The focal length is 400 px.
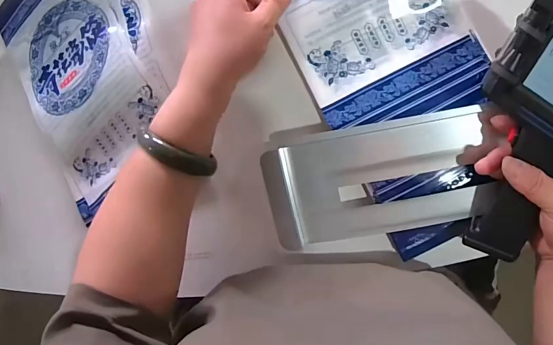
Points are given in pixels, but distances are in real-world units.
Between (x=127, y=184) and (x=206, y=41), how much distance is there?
0.12m

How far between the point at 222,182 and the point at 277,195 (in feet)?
0.23

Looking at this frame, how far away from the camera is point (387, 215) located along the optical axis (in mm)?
348

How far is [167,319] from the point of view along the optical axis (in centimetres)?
31.6

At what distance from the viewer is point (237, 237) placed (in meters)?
0.39

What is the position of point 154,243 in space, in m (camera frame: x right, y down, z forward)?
(-0.093, 0.054, 0.289)

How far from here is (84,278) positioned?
0.28m

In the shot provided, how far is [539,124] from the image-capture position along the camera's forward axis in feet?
0.80

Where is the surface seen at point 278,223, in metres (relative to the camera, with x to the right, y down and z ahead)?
(0.001, 0.044, 0.352)

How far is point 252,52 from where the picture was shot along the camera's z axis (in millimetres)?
299

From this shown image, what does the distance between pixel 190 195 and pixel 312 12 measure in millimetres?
184

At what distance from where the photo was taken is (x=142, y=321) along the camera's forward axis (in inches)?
11.40

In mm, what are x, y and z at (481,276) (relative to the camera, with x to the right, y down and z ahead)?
(239, 136, 433)

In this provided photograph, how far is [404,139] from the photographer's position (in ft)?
1.07

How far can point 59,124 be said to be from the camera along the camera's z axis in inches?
15.33
